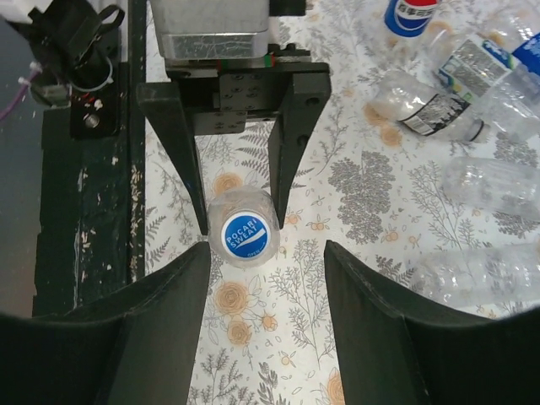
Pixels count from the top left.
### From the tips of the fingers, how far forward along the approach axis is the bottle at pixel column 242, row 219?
roughly 3.6 cm

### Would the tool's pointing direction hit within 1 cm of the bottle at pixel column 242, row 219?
no

